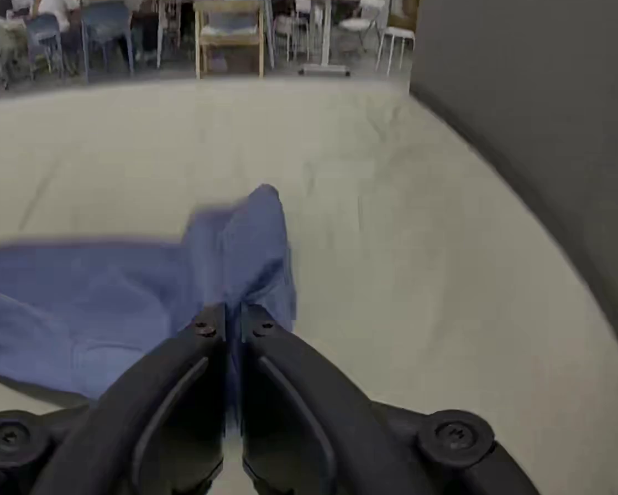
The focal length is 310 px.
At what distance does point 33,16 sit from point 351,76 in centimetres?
319.8

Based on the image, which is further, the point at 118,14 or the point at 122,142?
the point at 118,14

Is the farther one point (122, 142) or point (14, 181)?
point (122, 142)

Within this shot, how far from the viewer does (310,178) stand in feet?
1.77

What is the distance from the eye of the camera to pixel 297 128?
674 mm

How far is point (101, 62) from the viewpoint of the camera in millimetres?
2476

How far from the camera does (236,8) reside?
5.854ft

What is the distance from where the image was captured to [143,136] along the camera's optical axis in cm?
58.5

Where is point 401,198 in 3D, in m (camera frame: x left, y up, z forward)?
(-0.160, 0.077, 0.529)

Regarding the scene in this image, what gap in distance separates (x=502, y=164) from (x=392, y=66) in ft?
11.04

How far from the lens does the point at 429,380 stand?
316 mm

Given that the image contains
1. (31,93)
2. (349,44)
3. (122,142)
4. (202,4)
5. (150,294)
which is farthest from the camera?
(349,44)

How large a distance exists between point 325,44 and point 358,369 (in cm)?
279.8

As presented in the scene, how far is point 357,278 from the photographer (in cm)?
40.1

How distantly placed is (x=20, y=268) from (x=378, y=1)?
4145 mm

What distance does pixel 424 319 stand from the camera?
1.213ft

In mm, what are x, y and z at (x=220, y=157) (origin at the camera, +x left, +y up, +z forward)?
(164, 166, 554)

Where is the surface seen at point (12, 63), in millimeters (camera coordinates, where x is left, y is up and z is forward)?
(3403, 2018, 2045)

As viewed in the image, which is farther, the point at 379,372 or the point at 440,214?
the point at 440,214

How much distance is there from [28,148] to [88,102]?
30.6 cm

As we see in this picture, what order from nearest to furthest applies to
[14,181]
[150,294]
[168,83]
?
[150,294] < [14,181] < [168,83]

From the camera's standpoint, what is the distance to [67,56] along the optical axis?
208.6 cm

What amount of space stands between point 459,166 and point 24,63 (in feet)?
14.54
